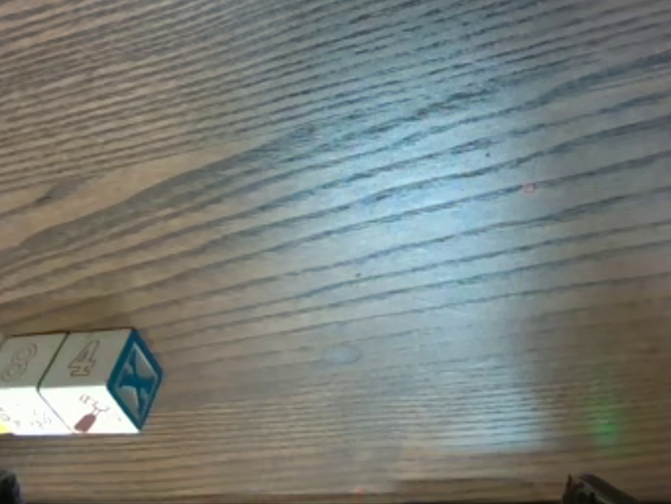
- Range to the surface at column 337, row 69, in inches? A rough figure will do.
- Its depth is about 6 inches.
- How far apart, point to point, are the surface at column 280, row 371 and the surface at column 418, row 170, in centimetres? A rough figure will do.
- Around 11 centimetres, point to point.
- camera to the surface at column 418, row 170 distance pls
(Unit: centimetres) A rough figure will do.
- Close to 18 centimetres.
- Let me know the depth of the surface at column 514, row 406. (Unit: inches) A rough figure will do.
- Estimated at 10 inches.
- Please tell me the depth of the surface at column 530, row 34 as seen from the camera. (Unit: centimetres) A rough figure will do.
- About 15 centimetres from the camera.
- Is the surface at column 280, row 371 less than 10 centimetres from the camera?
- no
